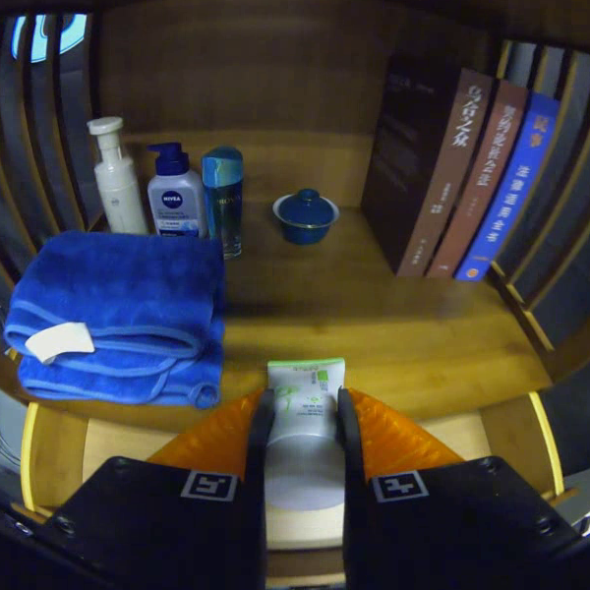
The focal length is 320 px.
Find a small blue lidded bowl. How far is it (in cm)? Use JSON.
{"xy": [305, 215], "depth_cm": 35.1}
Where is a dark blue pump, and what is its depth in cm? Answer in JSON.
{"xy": [173, 194], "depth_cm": 30.9}
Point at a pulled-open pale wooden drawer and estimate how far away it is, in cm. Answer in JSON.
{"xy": [107, 444], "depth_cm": 24.9}
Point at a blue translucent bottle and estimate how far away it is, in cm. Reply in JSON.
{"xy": [224, 199], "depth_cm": 29.1}
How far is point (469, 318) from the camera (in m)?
0.318
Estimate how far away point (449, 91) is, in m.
0.218
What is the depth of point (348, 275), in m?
0.355
